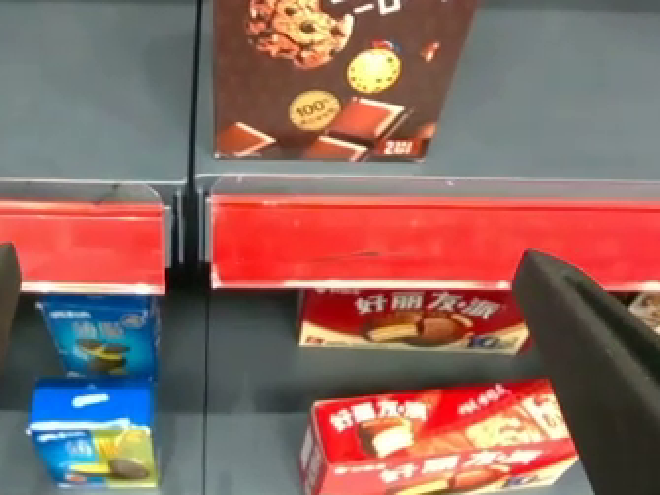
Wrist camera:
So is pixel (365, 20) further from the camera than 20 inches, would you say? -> Nope
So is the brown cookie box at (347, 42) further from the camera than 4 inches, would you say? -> Yep
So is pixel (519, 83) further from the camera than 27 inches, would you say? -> Nope
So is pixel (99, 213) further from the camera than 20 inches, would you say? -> Nope
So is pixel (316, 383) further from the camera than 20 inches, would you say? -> Yep
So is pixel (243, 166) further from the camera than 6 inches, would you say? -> Yep
